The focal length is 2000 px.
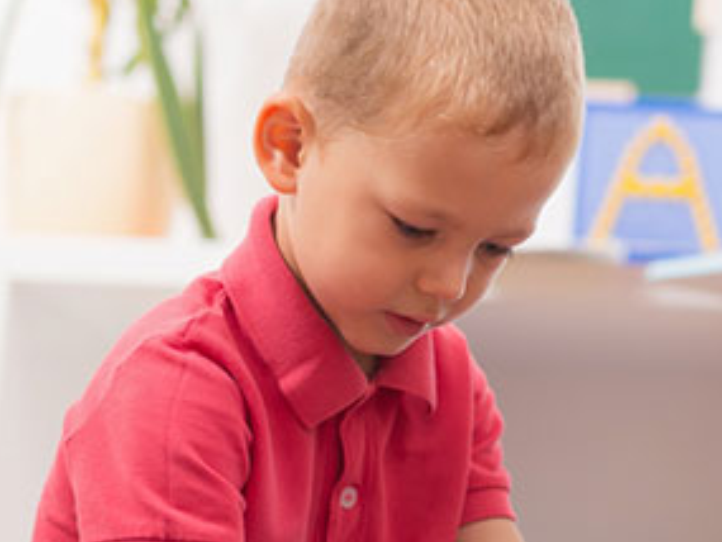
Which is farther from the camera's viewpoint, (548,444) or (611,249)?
(548,444)

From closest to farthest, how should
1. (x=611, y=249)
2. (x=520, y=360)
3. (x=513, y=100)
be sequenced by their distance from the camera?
(x=513, y=100) < (x=611, y=249) < (x=520, y=360)

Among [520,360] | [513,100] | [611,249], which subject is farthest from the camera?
[520,360]

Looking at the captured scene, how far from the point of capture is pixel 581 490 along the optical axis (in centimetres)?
235

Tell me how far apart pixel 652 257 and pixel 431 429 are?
0.81 meters

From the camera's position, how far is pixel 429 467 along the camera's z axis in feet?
4.09

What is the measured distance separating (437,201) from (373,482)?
0.20m

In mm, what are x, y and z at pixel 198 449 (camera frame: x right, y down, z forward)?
(-88, 97, 1092)

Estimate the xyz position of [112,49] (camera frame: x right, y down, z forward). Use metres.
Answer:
(-0.30, -0.27, 2.47)

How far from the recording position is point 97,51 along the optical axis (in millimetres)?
2260

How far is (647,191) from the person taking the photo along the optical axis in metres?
2.08

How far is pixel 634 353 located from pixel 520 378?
7.5 inches

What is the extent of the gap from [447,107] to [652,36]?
124 centimetres

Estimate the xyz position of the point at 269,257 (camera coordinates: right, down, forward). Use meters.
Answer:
(-0.05, -0.01, 1.18)

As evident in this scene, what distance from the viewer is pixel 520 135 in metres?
1.13

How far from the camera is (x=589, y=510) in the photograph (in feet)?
7.70

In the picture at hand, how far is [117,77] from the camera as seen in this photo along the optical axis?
2442mm

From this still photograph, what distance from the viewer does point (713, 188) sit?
2084 mm

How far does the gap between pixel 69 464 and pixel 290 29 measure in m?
1.39

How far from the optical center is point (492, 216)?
1124 mm

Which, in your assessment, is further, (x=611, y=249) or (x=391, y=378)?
(x=611, y=249)

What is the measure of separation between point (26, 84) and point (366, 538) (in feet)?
4.55
